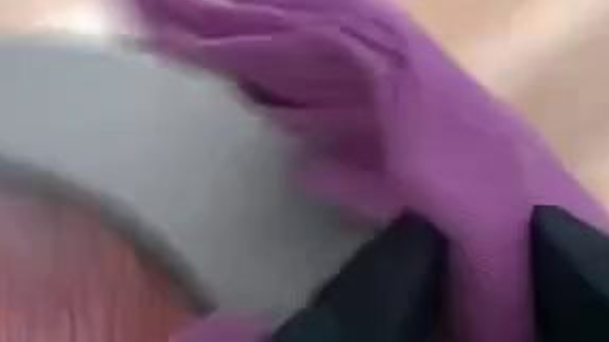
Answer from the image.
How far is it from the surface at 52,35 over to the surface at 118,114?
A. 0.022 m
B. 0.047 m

B

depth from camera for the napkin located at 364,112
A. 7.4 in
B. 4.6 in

B

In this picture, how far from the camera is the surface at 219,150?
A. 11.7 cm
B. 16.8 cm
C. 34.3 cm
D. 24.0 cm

D

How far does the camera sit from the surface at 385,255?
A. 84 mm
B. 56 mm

A

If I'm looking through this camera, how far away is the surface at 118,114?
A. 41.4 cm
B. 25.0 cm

B

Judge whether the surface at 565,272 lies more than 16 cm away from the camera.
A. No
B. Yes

A

